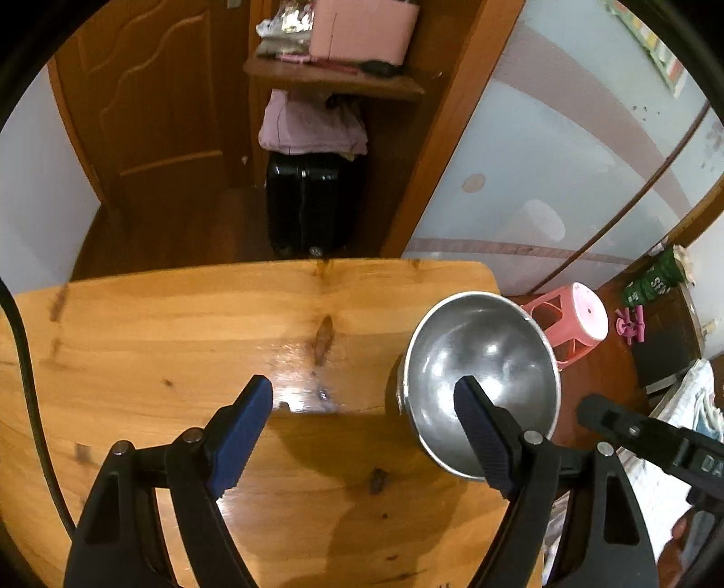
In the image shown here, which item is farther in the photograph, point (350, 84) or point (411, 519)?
point (350, 84)

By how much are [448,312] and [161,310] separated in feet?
0.679

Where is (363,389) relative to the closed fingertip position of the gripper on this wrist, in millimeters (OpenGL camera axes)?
(3, -20, -52)

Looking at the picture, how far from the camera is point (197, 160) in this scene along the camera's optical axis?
911mm

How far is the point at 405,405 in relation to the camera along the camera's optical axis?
12.6cm

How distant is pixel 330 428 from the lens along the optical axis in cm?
16.8

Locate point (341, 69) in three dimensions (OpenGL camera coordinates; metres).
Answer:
(-0.031, 0.397, -0.339)

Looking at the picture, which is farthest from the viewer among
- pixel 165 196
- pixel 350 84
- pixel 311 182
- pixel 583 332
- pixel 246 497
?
pixel 165 196

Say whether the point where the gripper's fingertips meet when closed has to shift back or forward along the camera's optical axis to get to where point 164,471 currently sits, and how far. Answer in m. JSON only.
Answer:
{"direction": "back", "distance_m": 0.074}

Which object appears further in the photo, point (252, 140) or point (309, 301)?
point (252, 140)

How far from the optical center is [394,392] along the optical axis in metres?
0.185

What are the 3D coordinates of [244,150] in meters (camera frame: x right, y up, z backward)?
(-0.477, 0.648, -0.950)

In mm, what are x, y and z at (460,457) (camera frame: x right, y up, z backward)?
(57, -85, -136)

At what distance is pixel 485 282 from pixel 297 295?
0.170m

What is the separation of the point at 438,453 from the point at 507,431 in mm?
70

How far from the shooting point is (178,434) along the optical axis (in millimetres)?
144

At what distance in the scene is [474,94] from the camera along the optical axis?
285 mm

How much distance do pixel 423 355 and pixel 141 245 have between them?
1250mm

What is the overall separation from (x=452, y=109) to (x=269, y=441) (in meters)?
0.448

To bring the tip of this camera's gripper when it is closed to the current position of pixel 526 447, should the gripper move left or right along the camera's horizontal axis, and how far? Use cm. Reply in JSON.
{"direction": "right", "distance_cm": 5.0}

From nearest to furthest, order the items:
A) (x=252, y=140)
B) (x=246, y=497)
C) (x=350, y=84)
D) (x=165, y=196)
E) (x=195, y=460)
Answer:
(x=195, y=460), (x=246, y=497), (x=350, y=84), (x=252, y=140), (x=165, y=196)

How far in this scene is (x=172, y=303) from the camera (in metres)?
0.181

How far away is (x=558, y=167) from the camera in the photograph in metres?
0.438

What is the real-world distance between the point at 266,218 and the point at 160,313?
979 millimetres

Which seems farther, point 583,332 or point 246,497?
point 583,332

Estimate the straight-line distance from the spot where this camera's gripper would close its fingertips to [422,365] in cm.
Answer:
4.7

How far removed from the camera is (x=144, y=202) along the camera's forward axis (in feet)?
3.236
